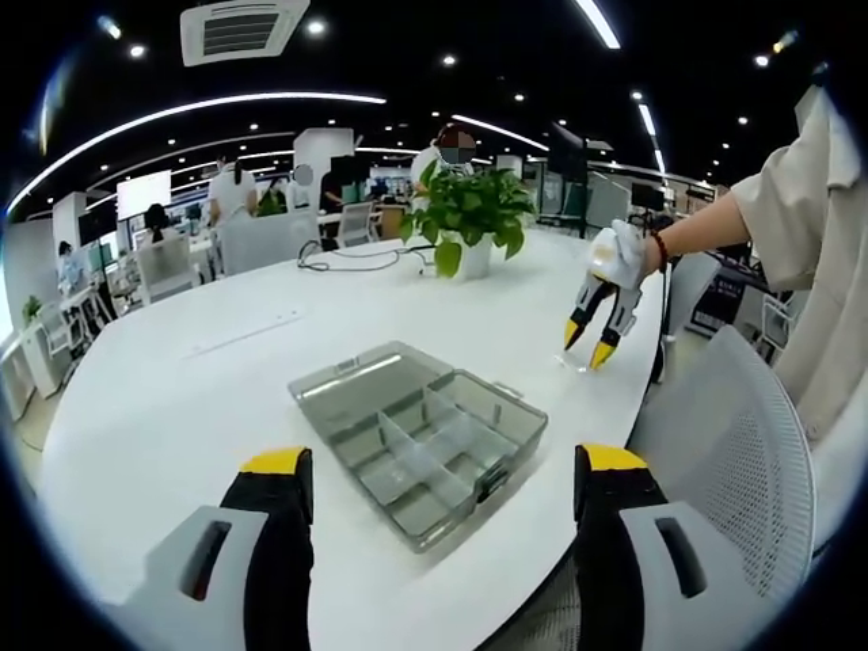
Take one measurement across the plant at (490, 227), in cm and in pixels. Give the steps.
Real size: about 25.3 cm
Opposite edges: (428, 207), (524, 238)
Size in pixels = sqrt((524 - 428)^2 + (238 - 207)^2) = 101 px
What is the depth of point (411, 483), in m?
0.22
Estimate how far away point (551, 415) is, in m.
0.30
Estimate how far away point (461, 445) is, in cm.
26.0
